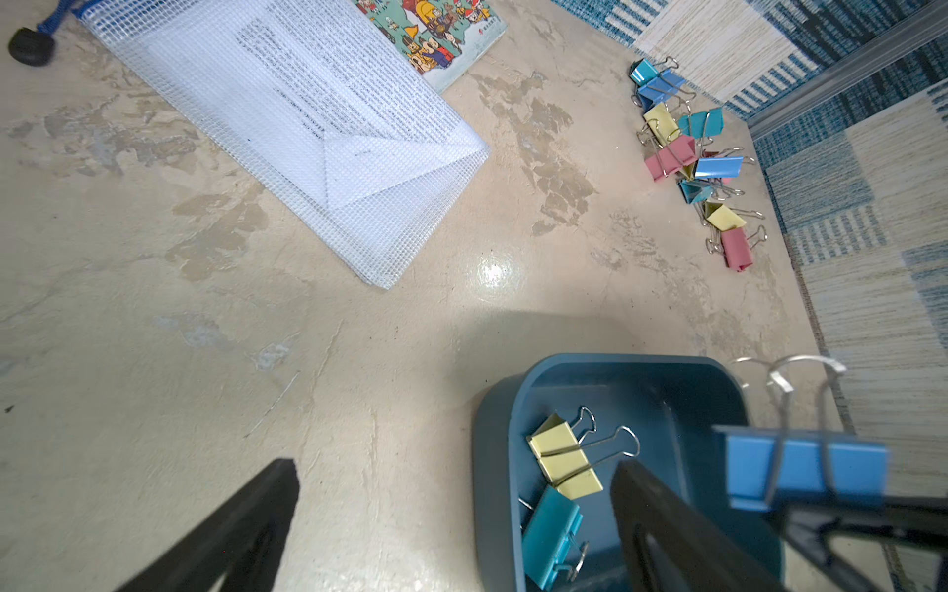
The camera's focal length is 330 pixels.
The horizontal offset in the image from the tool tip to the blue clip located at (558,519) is 6 cm to the right.
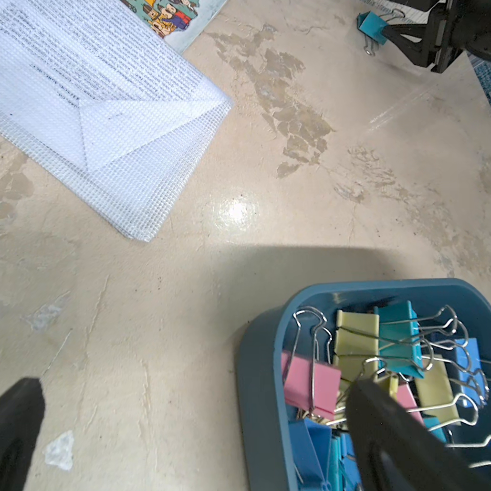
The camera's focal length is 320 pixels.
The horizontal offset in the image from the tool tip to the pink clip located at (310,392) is 7 cm to the right.
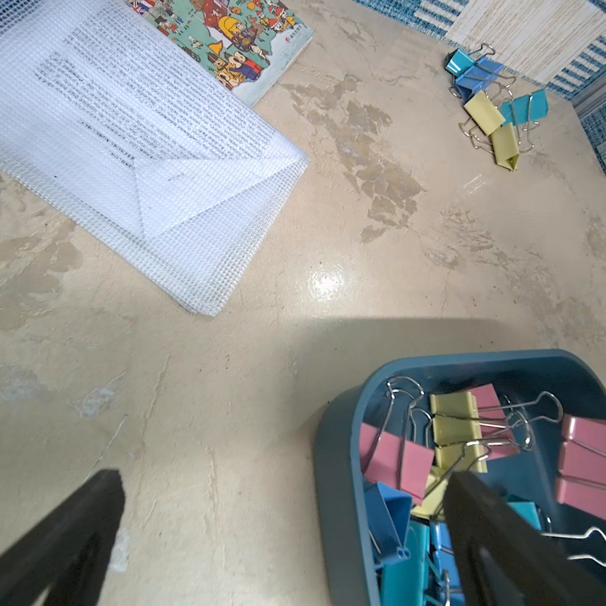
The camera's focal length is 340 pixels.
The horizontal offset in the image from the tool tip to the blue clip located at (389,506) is 6 cm to the right.
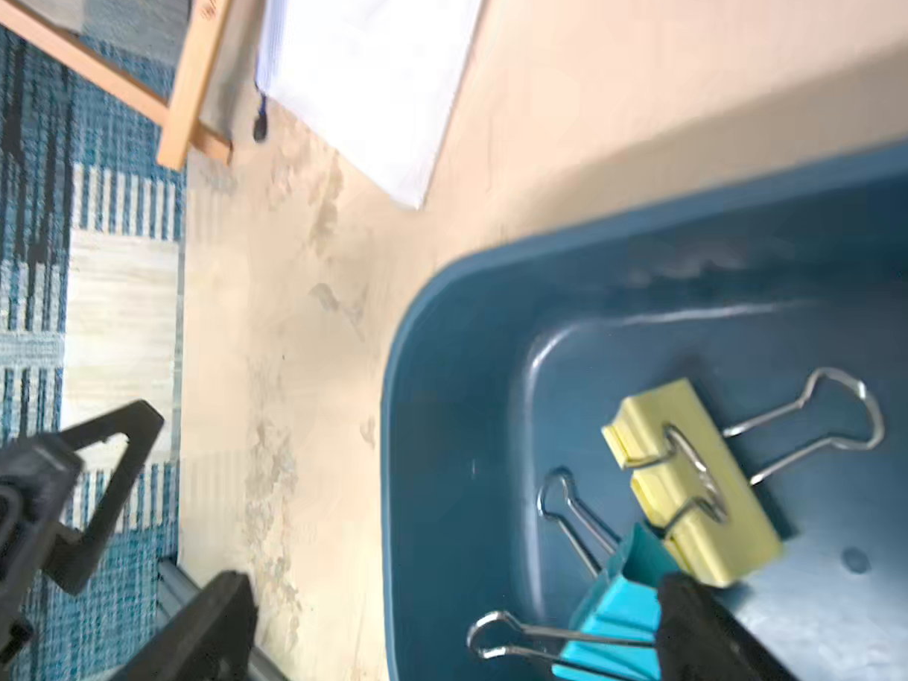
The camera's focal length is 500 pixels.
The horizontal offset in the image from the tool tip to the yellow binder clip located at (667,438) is 6 cm to the right.
